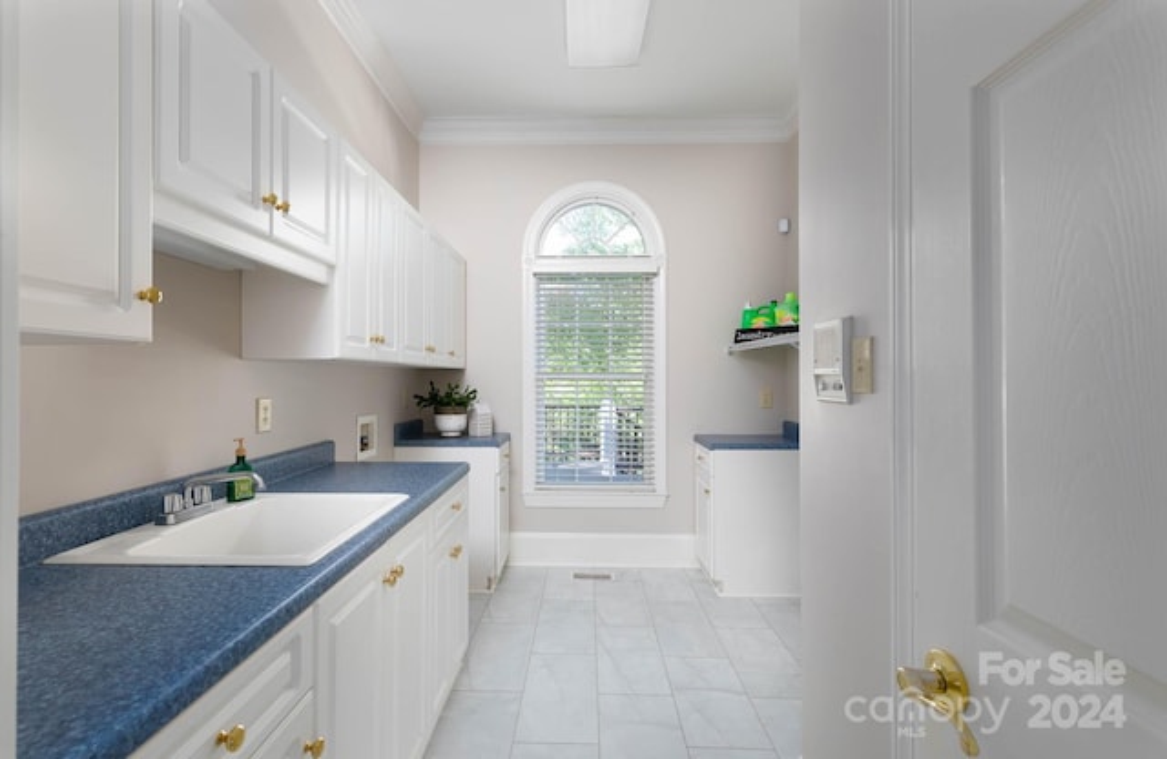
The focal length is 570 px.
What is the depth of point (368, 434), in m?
2.906
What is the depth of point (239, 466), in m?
1.673
